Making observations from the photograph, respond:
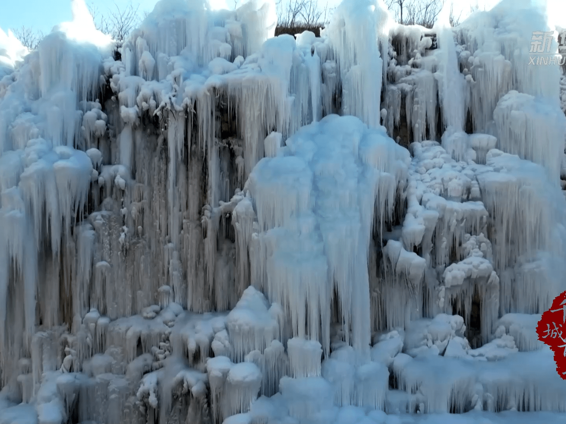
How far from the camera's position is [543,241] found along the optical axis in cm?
603

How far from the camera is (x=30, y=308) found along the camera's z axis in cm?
592

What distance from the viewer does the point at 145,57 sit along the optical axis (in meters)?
6.51

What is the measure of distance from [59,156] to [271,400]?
12.6ft

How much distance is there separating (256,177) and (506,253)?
10.7 ft

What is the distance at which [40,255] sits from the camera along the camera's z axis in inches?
242

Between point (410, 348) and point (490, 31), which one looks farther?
point (490, 31)

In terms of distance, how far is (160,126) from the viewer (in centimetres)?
645

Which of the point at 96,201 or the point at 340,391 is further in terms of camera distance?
the point at 96,201

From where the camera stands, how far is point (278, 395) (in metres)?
5.26

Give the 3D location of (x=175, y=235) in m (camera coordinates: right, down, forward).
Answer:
(-1.39, 0.30, 6.40)

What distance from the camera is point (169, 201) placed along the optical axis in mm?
6388

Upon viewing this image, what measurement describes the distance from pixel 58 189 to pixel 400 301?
438 centimetres

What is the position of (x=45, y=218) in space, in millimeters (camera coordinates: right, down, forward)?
(-2886, 84, 5987)

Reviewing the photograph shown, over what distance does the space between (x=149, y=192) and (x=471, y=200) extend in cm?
415

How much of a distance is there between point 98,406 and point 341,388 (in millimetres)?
2928

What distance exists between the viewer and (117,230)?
6361 millimetres

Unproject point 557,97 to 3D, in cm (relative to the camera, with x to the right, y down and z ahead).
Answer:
(371, -155, 663)

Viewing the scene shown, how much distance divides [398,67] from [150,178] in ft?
12.4

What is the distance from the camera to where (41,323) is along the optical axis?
625 cm
